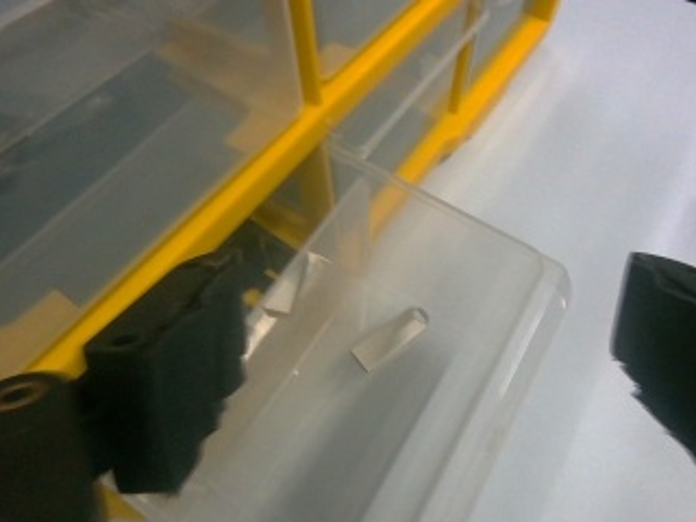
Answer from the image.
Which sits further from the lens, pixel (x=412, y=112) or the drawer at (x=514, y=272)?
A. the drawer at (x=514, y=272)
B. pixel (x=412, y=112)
B.
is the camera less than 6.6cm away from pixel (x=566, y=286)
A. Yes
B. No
B.
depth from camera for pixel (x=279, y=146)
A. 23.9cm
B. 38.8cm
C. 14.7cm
C.
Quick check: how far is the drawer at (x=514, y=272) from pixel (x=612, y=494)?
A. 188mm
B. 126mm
B.
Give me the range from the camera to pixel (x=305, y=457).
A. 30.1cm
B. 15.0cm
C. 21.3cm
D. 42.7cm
C.
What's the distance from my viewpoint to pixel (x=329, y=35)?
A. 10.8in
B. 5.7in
B.
